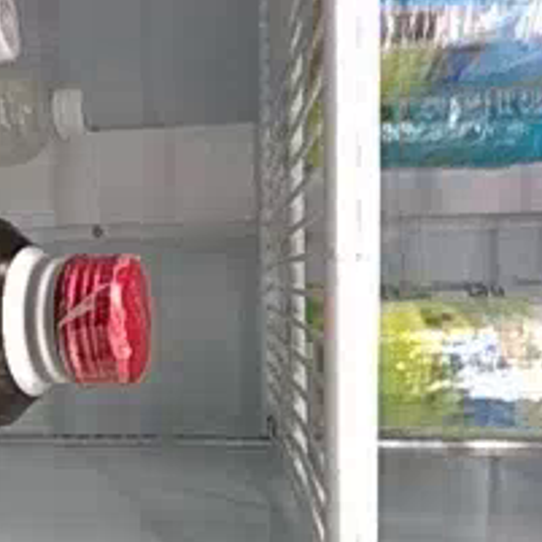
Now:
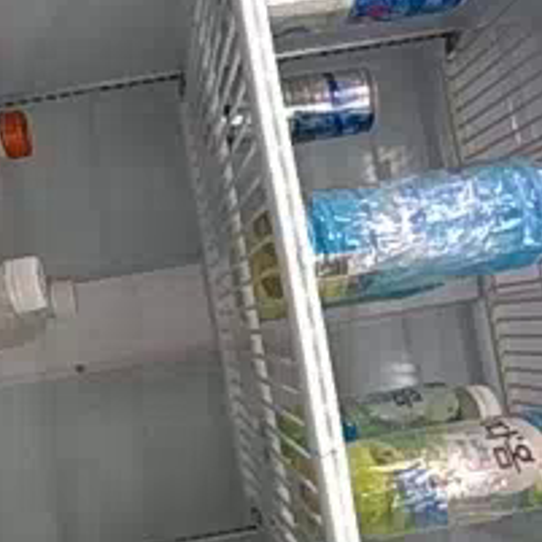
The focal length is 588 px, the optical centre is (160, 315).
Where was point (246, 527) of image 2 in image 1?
[258, 436]
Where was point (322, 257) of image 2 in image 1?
[399, 9]
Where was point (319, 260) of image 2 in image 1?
[394, 14]
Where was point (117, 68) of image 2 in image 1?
out of view
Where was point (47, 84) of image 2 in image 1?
out of view
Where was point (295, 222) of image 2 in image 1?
out of view
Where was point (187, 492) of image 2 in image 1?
[198, 388]
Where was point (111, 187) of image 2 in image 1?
[162, 19]
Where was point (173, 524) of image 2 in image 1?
[177, 421]
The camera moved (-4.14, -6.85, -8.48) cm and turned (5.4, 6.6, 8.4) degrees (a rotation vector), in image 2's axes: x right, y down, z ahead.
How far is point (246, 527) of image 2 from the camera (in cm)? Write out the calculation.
Match in image 1: (258, 436)
Lens distortion: small
Corrected for the turn = (258, 436) rotated by (-5.4, -6.6, -8.4) degrees = (212, 482)
Parallax in y = 482 - 527 = -45 px
Pixels from centre = 482 - 315 = 167 px
Depth = (focal length * move down - pixels from centre * move ahead) / parallax = (588 * (-6.85) - 167 * (-8.48)) / (-45) = (-4027.8 - (-1416.16)) / (-45) = -2611.64 / (-45) = 58.0 cm
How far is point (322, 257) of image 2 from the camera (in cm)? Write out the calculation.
Match in image 1: (399, 9)
Lens distortion: small
Corrected for the turn = (399, 9) rotated by (-5.4, -6.6, -8.4) degrees = (276, 61)
Parallax in y = 61 - 257 = -196 px
Pixels from centre = 61 - 315 = -254 px
Depth = (focal length * move down - pixels from centre * move ahead) / parallax = (588 * (-6.85) - (-254) * (-8.48)) / (-196) = (-4027.8 - 2153.92) / (-196) = -6181.72 / (-196) = 31.5 cm
